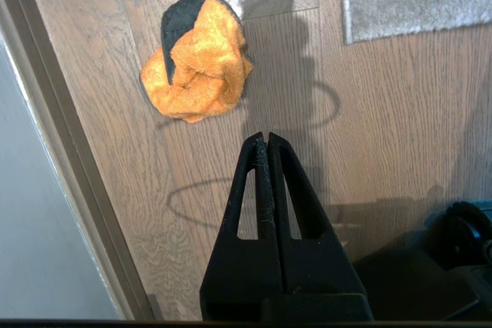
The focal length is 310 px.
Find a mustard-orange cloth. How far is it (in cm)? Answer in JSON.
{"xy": [214, 66], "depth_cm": 38.3}
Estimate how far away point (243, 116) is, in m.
0.475
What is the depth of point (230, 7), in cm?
41.2
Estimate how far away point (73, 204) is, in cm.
45.8
